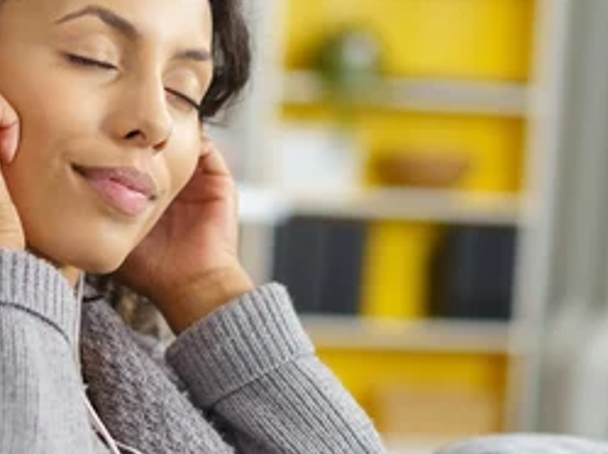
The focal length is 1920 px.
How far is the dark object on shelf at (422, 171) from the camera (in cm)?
537.1
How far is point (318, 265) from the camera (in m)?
5.328
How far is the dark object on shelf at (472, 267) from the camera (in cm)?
543.0
